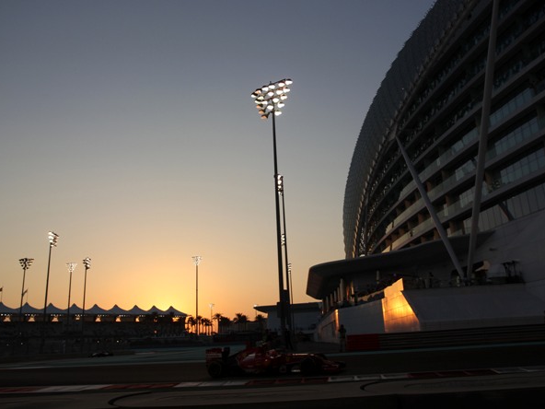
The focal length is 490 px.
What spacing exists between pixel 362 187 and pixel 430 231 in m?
26.5

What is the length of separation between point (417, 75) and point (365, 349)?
3563cm

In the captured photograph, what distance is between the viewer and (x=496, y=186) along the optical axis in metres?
40.0

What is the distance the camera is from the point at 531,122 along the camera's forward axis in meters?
36.9

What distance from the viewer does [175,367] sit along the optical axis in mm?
20064

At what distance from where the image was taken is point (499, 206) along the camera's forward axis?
40081mm

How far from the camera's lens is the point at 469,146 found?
4249cm

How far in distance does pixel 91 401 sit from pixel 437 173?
4526 cm

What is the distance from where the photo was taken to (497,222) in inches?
1583

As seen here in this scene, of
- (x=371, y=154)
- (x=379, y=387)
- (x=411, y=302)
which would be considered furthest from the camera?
(x=371, y=154)

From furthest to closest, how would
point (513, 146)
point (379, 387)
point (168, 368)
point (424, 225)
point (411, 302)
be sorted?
point (424, 225) > point (513, 146) > point (411, 302) > point (168, 368) > point (379, 387)

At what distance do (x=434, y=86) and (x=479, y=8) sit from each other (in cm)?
1004

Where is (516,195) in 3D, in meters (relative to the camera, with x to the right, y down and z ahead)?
(19.50, -0.70, 38.60)

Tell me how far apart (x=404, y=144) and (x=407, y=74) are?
8.15 metres

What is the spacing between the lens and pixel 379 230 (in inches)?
2919

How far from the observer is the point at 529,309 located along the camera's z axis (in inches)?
1204

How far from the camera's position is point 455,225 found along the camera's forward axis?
46.2 meters

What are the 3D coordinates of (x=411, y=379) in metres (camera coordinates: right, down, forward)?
(3.02, 3.79, 10.52)

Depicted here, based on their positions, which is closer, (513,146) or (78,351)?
(513,146)

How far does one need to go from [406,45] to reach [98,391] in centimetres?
5213

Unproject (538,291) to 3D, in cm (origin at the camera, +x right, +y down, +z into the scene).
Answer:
(1737, 569, 3161)

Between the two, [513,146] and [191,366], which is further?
[513,146]

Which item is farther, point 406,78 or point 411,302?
point 406,78
